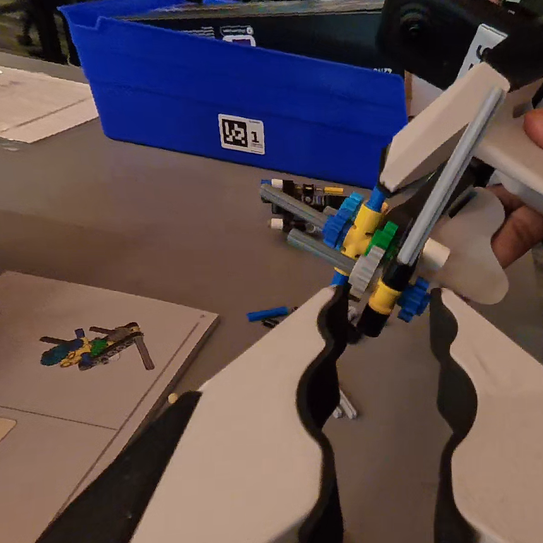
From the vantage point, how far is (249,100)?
1.559 feet

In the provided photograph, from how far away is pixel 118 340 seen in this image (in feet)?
0.963

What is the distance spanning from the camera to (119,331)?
0.300 metres

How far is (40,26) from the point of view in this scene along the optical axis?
2.971 metres

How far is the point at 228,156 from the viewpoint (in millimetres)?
516

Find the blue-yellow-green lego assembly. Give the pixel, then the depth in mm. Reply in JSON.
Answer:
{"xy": [367, 254], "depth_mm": 148}

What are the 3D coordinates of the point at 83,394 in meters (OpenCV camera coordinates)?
(-0.083, 0.060, 0.260)

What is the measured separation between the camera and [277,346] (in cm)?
10.9

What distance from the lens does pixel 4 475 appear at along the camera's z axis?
223 millimetres

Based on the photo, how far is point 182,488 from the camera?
0.254 ft

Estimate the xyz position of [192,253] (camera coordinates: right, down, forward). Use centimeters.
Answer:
(-4.8, -0.9, 37.7)
